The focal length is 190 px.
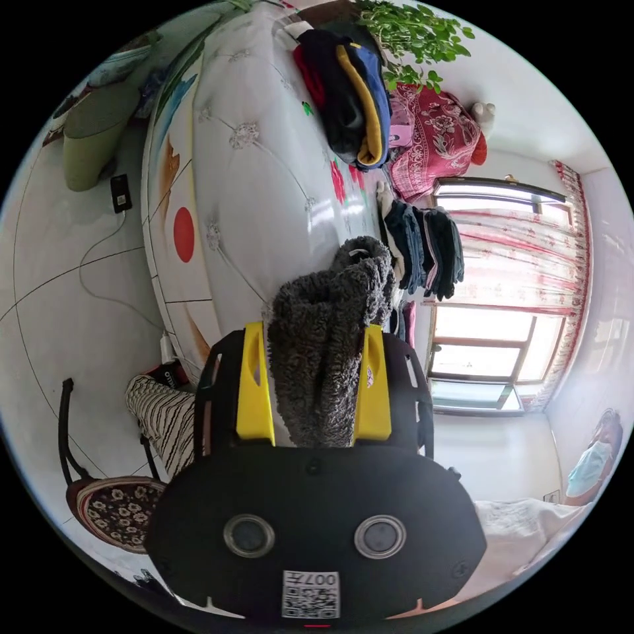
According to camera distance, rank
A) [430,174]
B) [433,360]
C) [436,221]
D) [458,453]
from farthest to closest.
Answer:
[433,360], [458,453], [430,174], [436,221]

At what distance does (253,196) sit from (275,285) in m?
0.10

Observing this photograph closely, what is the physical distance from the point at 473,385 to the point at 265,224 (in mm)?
3500

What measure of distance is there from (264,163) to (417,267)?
30.19 inches

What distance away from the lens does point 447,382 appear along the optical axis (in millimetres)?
2542

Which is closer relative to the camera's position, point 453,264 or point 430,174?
point 453,264

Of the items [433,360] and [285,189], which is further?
[433,360]

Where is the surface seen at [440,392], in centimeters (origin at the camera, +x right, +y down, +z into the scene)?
(202.2, 116.4, 262.2)

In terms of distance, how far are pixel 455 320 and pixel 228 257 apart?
111.24 inches

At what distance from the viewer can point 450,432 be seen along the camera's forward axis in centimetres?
206.4

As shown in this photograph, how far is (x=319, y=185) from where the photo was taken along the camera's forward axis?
208 mm

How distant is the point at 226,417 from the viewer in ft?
0.21

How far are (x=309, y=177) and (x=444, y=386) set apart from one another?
339.7 centimetres

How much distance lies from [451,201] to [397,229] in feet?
6.11

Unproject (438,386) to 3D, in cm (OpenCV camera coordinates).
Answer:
(198.1, 105.4, 262.8)

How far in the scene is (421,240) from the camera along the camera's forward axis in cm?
66.3

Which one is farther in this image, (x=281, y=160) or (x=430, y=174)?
(x=430, y=174)

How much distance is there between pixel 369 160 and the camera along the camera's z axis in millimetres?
241

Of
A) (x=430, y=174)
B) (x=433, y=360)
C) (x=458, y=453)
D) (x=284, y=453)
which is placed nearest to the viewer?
(x=284, y=453)

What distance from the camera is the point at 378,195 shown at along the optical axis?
0.64 metres

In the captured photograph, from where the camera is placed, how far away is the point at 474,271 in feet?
5.33

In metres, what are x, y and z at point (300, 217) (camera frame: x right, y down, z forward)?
(-0.021, -0.117, 0.188)

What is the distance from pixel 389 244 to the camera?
2.305 ft
